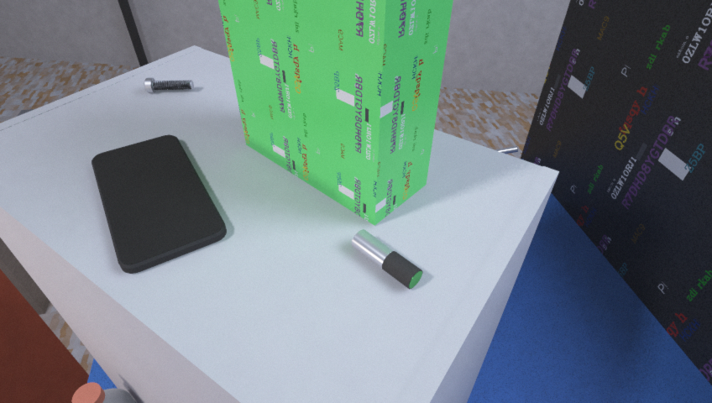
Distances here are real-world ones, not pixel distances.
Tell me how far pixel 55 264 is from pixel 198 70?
0.272 m

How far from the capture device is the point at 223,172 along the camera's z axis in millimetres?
360

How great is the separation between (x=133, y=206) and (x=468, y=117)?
2.700m

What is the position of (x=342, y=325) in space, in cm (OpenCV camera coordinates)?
(-0.8, 7.2, 25.3)

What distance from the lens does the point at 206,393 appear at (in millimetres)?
260

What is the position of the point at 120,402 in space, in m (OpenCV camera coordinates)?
(-0.286, 0.244, 0.526)

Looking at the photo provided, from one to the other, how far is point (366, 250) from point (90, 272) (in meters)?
0.179

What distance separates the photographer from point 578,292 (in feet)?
2.697

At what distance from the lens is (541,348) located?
73.4 cm

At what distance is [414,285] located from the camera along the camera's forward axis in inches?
10.72

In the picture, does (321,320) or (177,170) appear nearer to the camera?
(321,320)

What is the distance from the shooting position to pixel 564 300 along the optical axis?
0.807 meters

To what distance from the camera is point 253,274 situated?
0.280 metres

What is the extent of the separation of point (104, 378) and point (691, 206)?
96.9 cm

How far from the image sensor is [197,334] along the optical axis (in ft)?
0.812

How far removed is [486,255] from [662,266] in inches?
25.29

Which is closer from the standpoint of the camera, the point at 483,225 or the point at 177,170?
the point at 483,225

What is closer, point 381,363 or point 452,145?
point 381,363

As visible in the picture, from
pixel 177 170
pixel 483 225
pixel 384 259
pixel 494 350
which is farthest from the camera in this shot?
pixel 494 350

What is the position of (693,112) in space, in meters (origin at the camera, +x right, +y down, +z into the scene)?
(0.514, -0.135, 0.659)

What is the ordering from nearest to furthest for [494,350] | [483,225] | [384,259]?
[384,259], [483,225], [494,350]

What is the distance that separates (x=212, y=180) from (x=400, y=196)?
0.505 ft

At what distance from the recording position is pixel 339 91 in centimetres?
26.7
